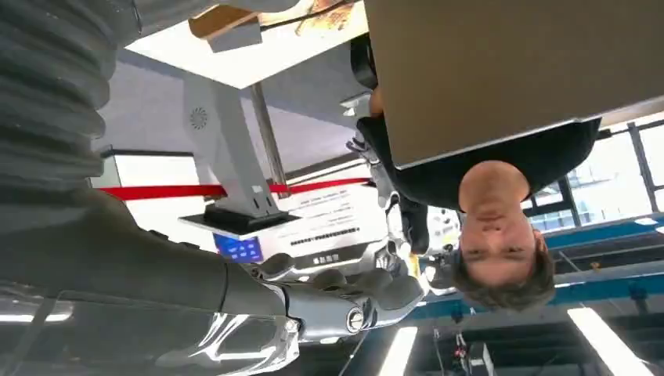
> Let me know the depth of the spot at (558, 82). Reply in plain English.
The z-distance from the camera to the spot at (558, 82) is 22.9 cm.
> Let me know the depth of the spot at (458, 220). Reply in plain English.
The z-distance from the camera to the spot at (458, 220) is 203.3 cm.
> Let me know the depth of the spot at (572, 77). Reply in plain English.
The z-distance from the camera to the spot at (572, 77) is 22.4 cm.
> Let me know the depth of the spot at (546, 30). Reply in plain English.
The z-distance from the camera to the spot at (546, 30) is 23.4 cm.
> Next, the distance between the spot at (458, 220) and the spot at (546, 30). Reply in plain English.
The straight-line distance between the spot at (458, 220) and the spot at (546, 30) is 192.2 cm.
